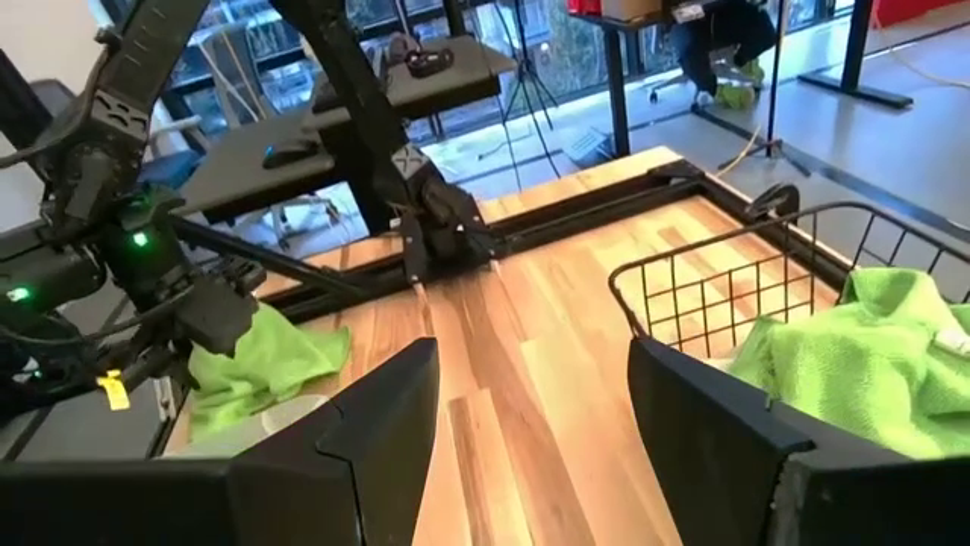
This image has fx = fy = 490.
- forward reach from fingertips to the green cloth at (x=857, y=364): 14.2 cm.
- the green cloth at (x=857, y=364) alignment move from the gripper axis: Right: 19.3 cm / down: 8.9 cm.
